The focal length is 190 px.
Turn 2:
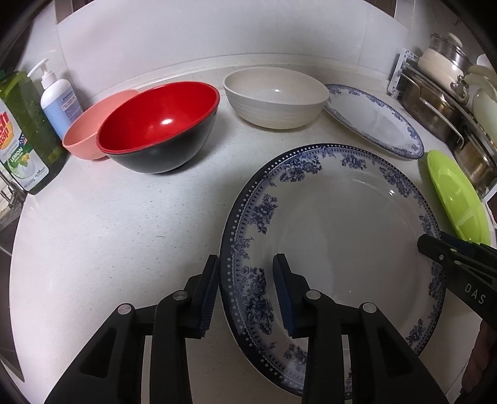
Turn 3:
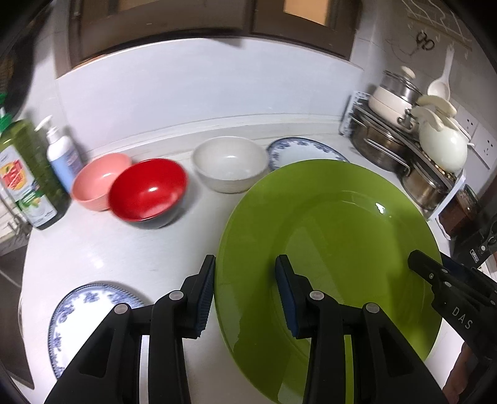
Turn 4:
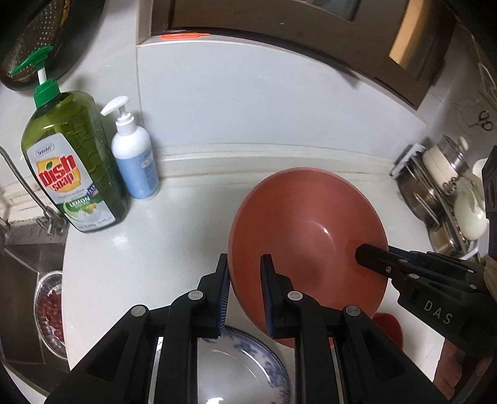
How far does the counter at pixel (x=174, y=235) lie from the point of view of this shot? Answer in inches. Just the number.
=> 11.0
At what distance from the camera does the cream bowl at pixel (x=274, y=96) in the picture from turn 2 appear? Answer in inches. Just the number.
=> 9.3
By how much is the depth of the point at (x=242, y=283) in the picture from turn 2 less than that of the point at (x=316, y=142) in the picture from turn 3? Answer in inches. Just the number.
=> 13.1
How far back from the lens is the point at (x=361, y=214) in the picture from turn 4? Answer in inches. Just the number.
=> 5.4
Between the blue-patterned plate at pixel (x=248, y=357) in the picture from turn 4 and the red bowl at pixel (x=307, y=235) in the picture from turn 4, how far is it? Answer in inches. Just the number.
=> 6.6
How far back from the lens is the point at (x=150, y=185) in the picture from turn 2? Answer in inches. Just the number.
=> 6.7
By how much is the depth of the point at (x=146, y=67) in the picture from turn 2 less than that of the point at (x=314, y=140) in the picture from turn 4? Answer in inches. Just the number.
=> 6.0
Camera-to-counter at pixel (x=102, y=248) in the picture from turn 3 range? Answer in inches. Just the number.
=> 8.9
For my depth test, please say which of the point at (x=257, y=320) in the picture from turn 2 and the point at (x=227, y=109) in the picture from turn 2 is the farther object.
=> point at (x=227, y=109) in the picture from turn 2
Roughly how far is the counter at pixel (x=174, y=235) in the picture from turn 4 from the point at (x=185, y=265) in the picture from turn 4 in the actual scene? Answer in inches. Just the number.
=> 2.0
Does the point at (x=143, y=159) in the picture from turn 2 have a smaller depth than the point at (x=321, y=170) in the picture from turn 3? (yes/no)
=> yes
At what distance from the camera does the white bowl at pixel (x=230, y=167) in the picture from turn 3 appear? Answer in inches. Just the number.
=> 14.0
